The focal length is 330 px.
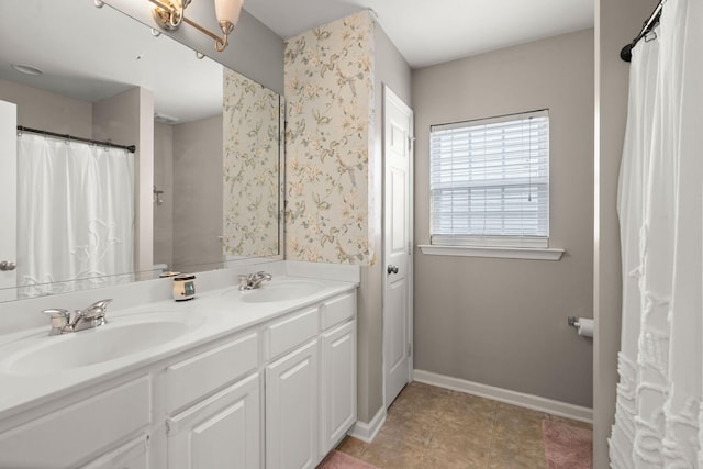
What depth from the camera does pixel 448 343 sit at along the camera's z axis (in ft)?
8.25

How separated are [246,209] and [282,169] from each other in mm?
370

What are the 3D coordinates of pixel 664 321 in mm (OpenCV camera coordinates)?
(875, 243, 919)

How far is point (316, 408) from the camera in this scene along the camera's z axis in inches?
62.6

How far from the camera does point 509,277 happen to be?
2.30m

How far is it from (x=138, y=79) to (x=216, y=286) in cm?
104

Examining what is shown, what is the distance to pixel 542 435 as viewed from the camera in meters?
1.96

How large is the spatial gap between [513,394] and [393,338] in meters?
0.93

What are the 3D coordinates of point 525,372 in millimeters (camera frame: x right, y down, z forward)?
(1205, 958, 2273)

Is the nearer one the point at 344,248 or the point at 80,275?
the point at 80,275

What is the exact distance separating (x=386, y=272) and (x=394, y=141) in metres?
0.91

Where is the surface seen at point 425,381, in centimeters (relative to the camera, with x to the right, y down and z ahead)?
(58, 116, 259)

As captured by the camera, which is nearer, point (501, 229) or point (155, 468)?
point (155, 468)

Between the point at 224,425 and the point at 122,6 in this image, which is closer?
the point at 224,425

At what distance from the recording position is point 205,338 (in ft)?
3.38

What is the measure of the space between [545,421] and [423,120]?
7.37ft

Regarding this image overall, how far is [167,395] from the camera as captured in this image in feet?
3.09

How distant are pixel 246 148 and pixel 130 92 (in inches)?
27.1

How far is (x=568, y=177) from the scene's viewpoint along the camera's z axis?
212cm

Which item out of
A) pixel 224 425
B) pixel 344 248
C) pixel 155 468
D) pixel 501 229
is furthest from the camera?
pixel 501 229

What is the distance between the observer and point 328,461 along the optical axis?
5.69 feet

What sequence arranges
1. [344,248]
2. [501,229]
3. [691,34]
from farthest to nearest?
[501,229], [344,248], [691,34]

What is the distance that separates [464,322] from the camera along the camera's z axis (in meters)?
2.46
